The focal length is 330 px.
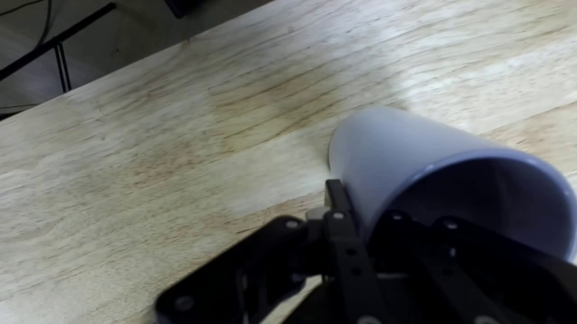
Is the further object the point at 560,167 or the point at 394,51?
the point at 560,167

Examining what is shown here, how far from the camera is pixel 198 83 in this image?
23.8 centimetres

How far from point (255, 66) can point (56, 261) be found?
242 mm

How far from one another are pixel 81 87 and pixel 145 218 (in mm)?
111

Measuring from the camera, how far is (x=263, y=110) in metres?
0.242

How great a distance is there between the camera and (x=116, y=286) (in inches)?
11.54

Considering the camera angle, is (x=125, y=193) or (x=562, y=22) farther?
(x=125, y=193)

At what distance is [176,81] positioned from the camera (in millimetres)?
238

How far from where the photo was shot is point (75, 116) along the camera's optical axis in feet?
0.816

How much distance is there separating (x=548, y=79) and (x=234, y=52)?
0.219 metres

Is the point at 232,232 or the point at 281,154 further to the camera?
the point at 232,232

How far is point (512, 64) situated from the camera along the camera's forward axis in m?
0.227

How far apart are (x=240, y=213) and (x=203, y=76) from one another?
0.109 meters

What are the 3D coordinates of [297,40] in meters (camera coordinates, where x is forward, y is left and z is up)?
(0.227, -0.005, 0.085)

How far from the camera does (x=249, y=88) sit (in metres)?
0.238

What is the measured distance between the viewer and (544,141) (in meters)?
0.242

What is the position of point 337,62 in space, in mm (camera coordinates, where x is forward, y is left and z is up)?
(231, -33, 71)
